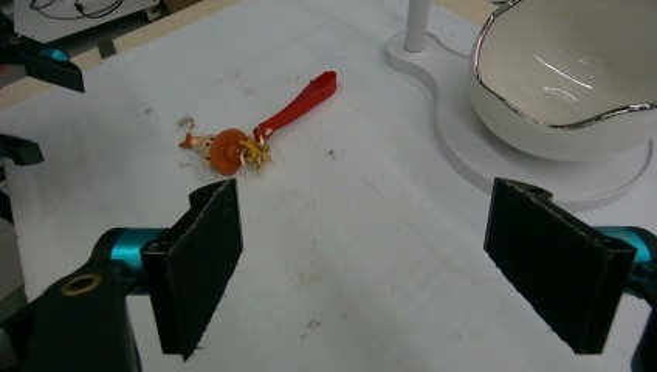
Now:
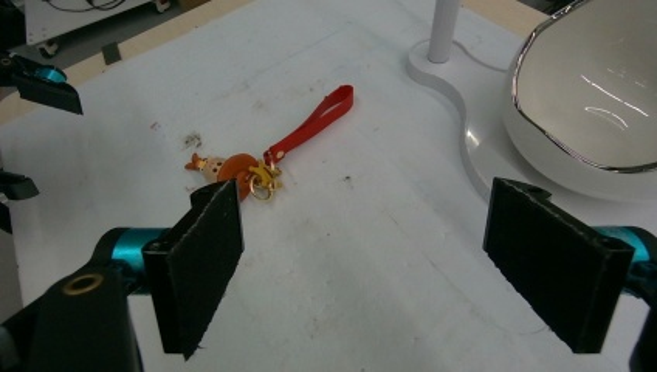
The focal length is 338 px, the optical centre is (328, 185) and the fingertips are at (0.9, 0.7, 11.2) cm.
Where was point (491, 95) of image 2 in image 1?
[460, 78]
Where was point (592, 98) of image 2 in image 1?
[546, 76]
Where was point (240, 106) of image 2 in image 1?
[231, 92]
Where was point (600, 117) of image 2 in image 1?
[554, 94]
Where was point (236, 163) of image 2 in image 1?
[227, 138]
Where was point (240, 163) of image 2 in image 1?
[231, 137]
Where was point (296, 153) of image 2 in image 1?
[283, 131]
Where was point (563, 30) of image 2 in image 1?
[517, 14]
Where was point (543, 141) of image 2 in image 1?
[500, 107]
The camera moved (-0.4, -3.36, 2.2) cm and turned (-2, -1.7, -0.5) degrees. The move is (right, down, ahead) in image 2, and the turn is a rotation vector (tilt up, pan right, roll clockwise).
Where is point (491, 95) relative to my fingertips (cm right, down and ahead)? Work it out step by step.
Same point in image 1: (460, 78)
Lens distortion: small
Corrected for the turn = (460, 78) rotated by (2, 1.7, 0.5) degrees = (474, 65)
Shift in y = 65 - 95 = -30 px
Pixels from centre = 65 - 185 = -120 px
Depth = (focal length · move down - pixels from centre · move ahead) / shift = (338 · (-3.36) - (-120) · 2.2) / (-30) = (-1135.68 - (-264)) / (-30) = -871.68 / (-30) = 29.1 cm
Right of the camera ≈ 14.3 cm
Down from the camera ≈ -7.9 cm
From the fingertips = (right, down, depth) - fingertips = (14.3, -7.9, 29.1) - (0.9, 0.7, 11.2) = (13.4, -8.6, 17.9) cm
Between the fingers? no
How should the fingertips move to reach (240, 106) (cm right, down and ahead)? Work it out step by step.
Same point in image 1: (231, 92)
Lens distortion: small
Corrected for the turn = (231, 92) rotated by (2, 1.7, 0.5) degrees = (242, 79)
Shift in y = 79 - 106 = -27 px
Pixels from centre = 79 - 185 = -106 px
Depth = (focal length · move down - pixels from centre · move ahead) / shift = (338 · (-3.36) - (-106) · 2.2) / (-27) = (-1135.68 - (-233.2)) / (-27) = -902.48 / (-27) = 33.4 cm
Right of the camera = (x - centre x) · depth / focal length = (240 - 328) · 33.4 / 338 = -8.7 cm
Down from the camera = (y - centre y) · depth / focal length = (106 - 185) · 33.4 / 338 = -7.8 cm
From the fingertips = (right, down, depth) - fingertips = (-8.7, -7.8, 33.4) - (0.9, 0.7, 11.2) = (-9.6, -8.5, 22.2) cm
Between the fingers? no
